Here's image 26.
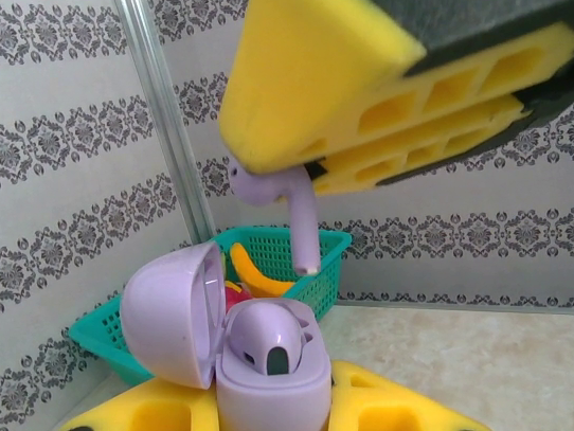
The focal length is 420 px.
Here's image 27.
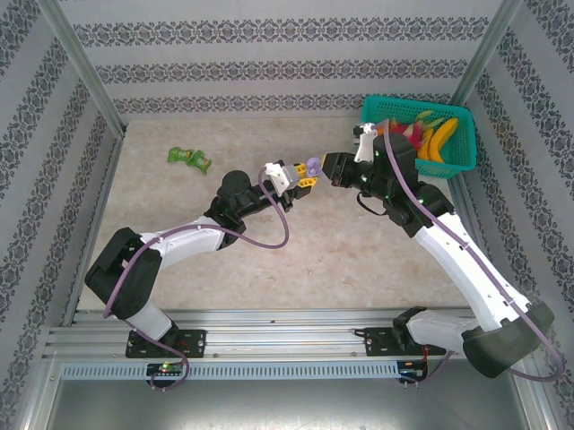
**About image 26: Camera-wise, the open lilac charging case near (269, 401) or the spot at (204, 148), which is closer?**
The open lilac charging case near (269, 401), it seems.

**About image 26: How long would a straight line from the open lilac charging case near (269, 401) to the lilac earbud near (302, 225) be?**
They're about 38mm apart.

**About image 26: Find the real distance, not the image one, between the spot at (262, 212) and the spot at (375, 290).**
My estimate is 237mm.

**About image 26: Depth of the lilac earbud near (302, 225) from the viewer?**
I'd say 90mm.

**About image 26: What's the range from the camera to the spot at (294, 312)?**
It's roughly 83mm from the lens.

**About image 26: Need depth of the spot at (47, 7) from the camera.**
Somewhere near 556mm.

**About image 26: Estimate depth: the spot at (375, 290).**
Roughly 706mm from the viewpoint.

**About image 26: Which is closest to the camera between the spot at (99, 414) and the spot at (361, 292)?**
That's the spot at (99, 414).

